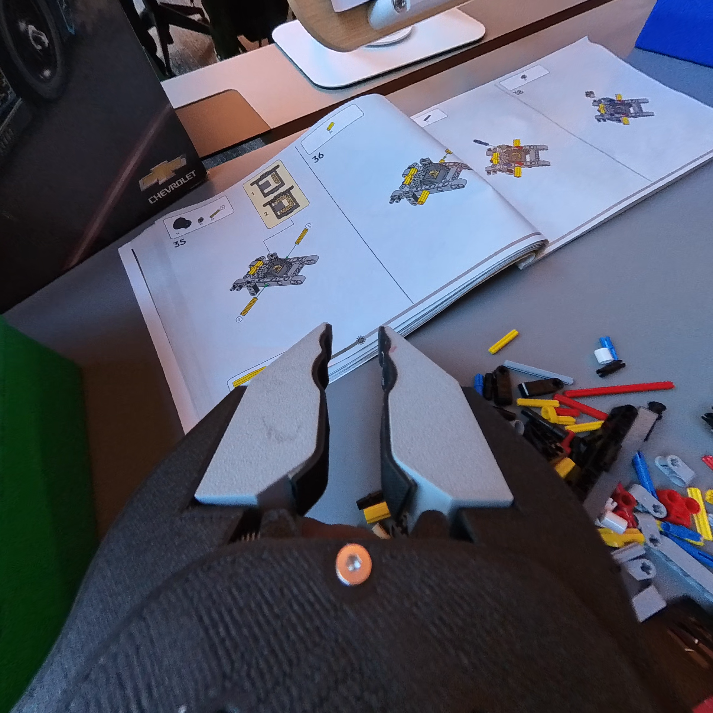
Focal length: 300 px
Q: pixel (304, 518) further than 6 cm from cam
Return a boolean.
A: True
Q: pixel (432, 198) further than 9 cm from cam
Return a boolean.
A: True
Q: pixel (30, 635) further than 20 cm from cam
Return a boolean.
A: False
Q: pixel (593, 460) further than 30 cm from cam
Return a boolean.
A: False
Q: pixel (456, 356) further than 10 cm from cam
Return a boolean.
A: True
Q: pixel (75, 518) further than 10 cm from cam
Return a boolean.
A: True
